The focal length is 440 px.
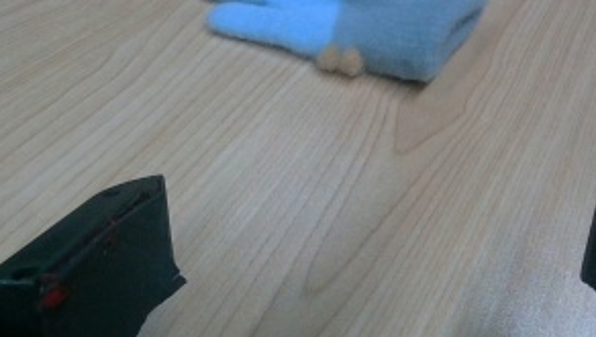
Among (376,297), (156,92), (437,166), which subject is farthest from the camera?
(156,92)

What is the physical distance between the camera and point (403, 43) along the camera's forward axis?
6.32 inches

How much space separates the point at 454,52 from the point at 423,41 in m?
0.029

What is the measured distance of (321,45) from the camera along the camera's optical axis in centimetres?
17.7

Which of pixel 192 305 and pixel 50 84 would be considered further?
pixel 50 84

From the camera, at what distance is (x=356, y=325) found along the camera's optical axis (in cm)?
11.4

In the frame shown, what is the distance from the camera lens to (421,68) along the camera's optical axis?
159mm

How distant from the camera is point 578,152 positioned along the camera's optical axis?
14.4 cm

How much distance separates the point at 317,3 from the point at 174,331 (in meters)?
0.141

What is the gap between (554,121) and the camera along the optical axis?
0.504ft

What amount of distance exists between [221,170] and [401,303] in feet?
0.237

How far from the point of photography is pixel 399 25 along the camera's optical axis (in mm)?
166

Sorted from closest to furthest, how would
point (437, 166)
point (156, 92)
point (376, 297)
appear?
point (376, 297)
point (437, 166)
point (156, 92)

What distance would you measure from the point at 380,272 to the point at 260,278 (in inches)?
1.34

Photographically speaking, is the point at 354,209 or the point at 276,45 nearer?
the point at 354,209

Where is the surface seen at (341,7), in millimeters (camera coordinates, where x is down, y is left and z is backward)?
(-67, -19, -185)

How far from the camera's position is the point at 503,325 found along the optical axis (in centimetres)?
11.0

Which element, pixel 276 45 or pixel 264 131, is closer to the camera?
pixel 264 131

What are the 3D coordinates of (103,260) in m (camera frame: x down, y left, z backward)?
(0.014, 0.030, -0.071)

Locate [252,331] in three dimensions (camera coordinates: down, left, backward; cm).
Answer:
(4.3, 1.2, -11.6)

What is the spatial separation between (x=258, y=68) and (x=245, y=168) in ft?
0.170

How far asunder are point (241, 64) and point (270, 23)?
22 millimetres

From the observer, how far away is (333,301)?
11.9 cm
